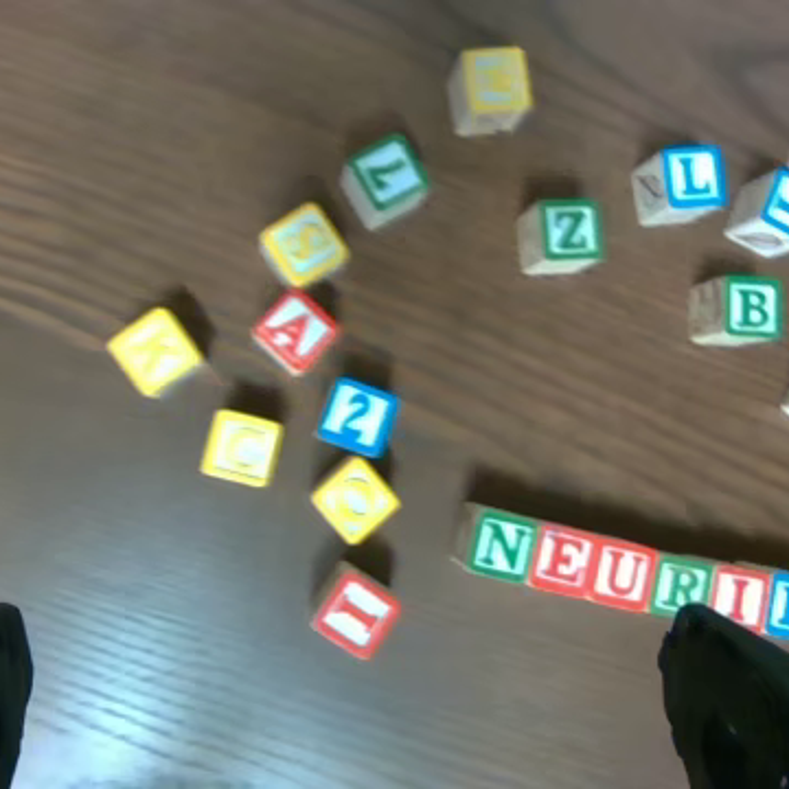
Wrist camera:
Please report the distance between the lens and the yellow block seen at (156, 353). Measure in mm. 320 mm or so.
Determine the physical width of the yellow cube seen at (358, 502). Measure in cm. Close to 3 cm.
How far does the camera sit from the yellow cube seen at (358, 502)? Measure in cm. Somewhere near 33 cm.
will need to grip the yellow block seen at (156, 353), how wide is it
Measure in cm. Maybe 3 cm.
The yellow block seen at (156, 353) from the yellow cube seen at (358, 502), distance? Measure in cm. approx 11 cm
